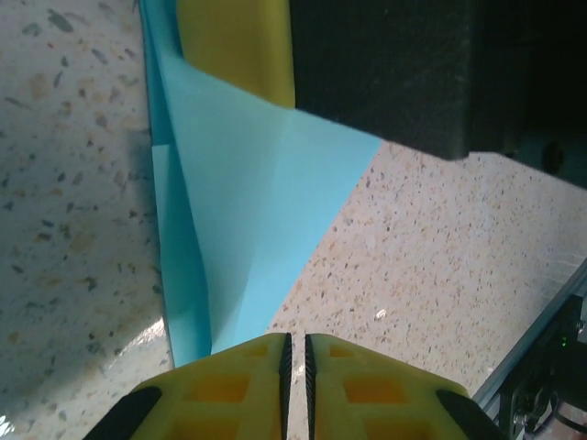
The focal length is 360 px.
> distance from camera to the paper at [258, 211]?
The depth is 12.0 centimetres.
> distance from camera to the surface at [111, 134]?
The depth is 8.8 centimetres.
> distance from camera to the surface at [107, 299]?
The depth is 9.4 centimetres.
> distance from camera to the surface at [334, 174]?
The depth is 13.9 centimetres.
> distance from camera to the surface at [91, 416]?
The depth is 9.6 centimetres.
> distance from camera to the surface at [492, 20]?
The depth is 6.3 centimetres.
